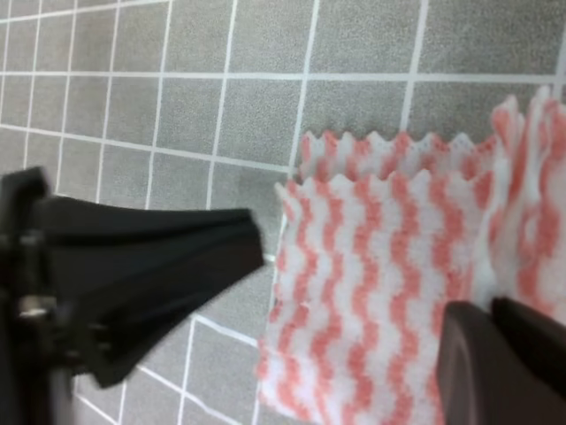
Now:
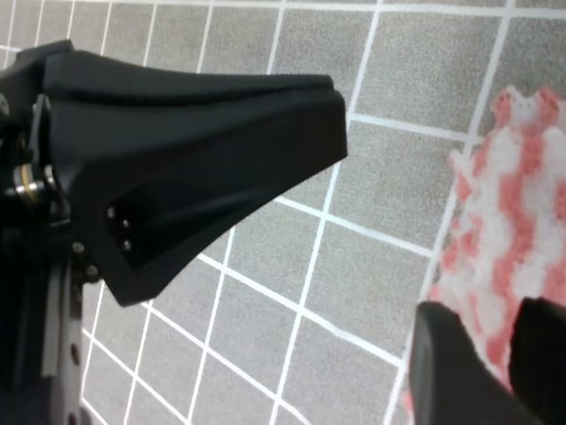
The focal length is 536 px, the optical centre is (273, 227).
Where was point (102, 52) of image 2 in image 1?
[29, 117]
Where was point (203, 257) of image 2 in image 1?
hidden
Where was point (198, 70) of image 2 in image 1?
[105, 128]
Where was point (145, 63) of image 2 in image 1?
[64, 125]
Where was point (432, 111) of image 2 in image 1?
[265, 151]
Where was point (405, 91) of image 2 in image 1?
[248, 138]
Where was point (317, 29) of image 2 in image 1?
[186, 93]
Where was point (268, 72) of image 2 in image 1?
[156, 127]
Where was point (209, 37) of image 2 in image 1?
[111, 101]
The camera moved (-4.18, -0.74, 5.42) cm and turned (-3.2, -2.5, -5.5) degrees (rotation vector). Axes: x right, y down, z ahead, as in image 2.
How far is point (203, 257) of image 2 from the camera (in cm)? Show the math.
In image 1: hidden, so can't triangulate
Estimated depth ≈ 25.8 cm
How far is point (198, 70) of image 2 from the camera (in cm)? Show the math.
In image 1: (105, 128)
Lens distortion: small
Corrected for the turn = (105, 128) rotated by (3.2, 2.5, 5.5) degrees = (140, 84)
Shift in x = 140 - 198 = -58 px
Pixels from centre = 140 - 273 = -133 px
Depth = (focal length · move right - pixels from centre · move ahead) / shift = (536 · (-4.18) - (-133) · 5.42) / (-58) = (-2240.48 - (-720.86)) / (-58) = -1519.62 / (-58) = 26.2 cm
